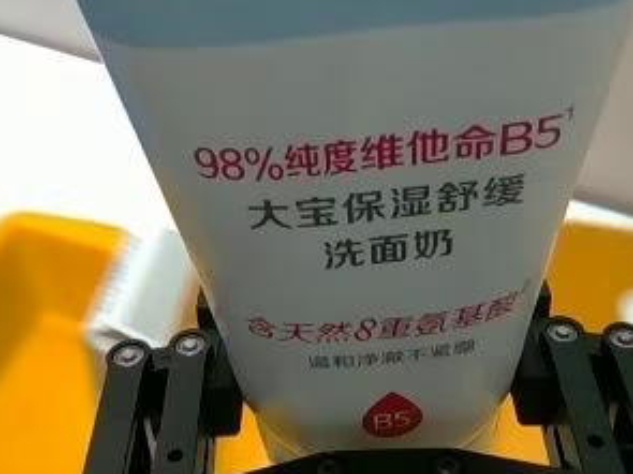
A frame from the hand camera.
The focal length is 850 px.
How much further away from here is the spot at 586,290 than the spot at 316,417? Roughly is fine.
The difference in camera distance, the spot at 586,290 minus the spot at 316,417, is 224mm.
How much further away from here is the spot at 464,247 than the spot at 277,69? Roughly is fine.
The difference in camera distance, the spot at 464,247 minus the spot at 277,69, is 25mm.
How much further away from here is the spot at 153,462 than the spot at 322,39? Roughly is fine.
The difference in camera distance, the spot at 153,462 minus the spot at 322,39, is 55mm.
